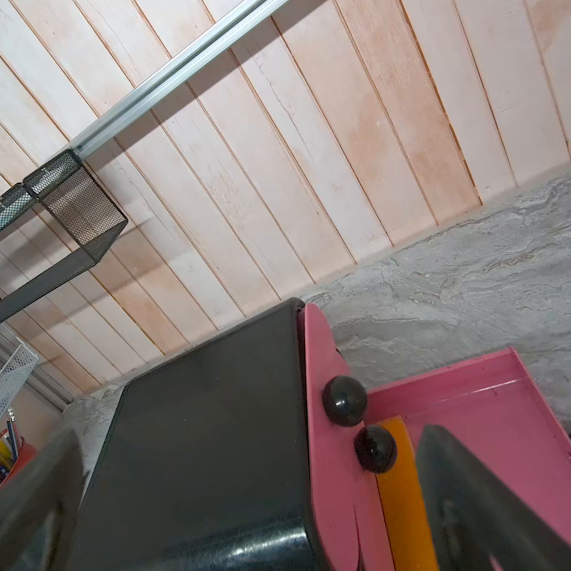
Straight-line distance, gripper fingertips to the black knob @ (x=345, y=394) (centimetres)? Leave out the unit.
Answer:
19.1
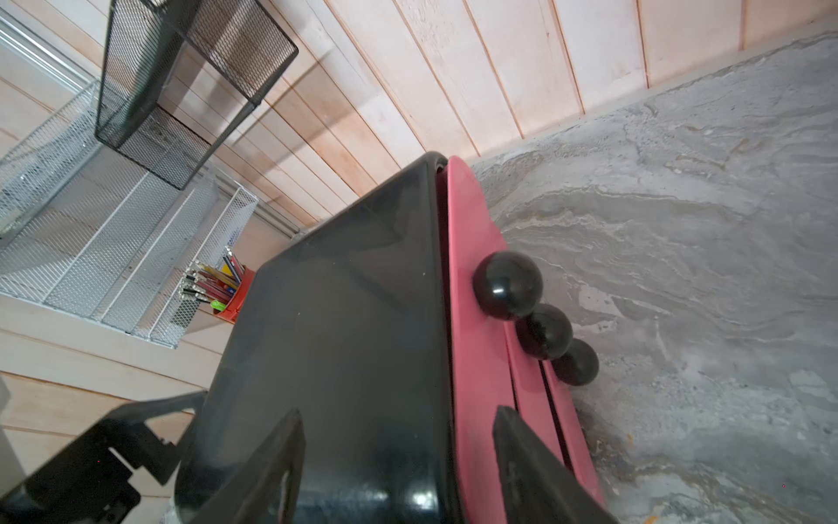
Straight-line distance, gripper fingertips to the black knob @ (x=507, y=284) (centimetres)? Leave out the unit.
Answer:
7.3
